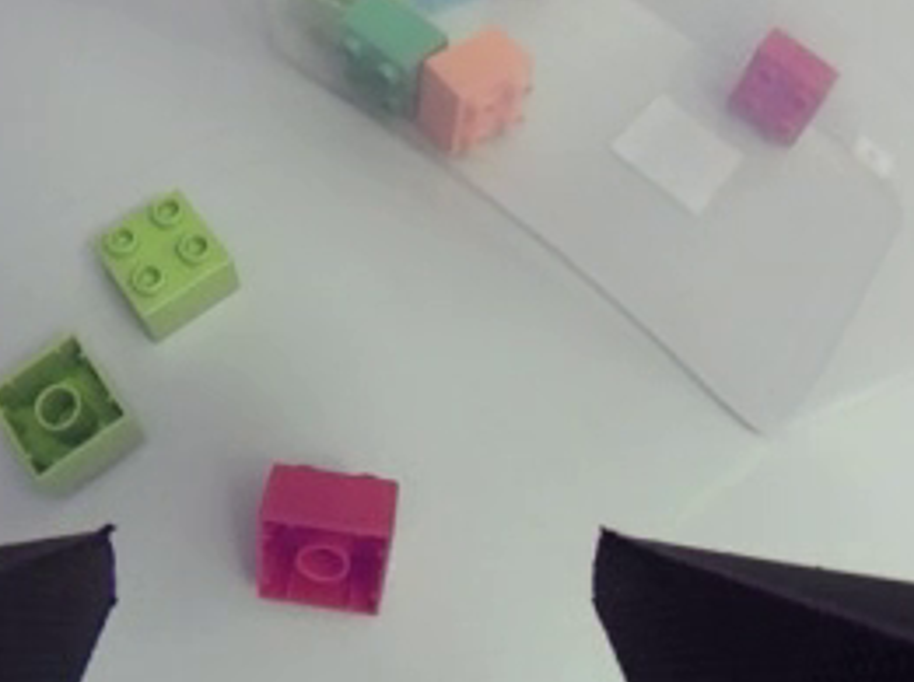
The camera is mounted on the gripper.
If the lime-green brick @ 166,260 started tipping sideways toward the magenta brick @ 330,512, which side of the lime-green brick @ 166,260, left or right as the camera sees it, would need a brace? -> right
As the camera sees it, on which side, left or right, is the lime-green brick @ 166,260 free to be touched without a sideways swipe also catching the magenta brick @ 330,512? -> left
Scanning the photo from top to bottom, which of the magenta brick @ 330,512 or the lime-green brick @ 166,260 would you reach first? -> the lime-green brick
